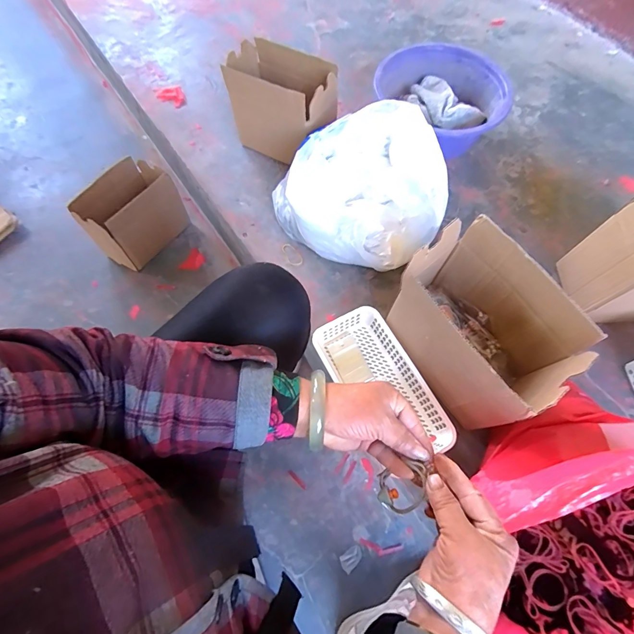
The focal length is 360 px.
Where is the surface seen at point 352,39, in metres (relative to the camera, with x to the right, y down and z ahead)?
(0.098, -0.761, 0.992)

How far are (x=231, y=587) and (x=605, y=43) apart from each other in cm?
151.8

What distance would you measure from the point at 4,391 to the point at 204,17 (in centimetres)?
123.3

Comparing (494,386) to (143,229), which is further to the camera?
(143,229)

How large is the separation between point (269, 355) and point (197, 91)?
0.88 meters

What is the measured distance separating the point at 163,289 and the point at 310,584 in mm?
735

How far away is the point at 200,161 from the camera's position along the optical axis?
0.83m

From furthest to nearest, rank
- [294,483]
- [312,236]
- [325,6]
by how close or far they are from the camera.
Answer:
[325,6]
[294,483]
[312,236]

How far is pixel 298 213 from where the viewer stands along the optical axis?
63.8cm

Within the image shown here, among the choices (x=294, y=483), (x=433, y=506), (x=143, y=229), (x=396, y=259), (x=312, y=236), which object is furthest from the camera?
(x=143, y=229)

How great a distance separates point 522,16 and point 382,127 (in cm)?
82.0

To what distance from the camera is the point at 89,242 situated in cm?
97.0

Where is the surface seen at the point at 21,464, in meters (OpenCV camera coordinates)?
(-0.163, 0.081, 0.199)

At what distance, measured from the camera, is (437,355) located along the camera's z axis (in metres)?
0.54

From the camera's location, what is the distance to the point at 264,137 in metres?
0.80

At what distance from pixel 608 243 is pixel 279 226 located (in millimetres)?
590

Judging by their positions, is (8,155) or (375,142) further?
(8,155)

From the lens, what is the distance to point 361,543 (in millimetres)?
703

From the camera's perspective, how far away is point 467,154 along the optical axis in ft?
2.72

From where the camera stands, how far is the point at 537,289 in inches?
19.34

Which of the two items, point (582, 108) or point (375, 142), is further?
point (582, 108)

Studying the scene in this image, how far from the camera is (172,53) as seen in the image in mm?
995

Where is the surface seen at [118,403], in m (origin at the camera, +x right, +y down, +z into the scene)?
(-0.166, 0.072, 0.302)
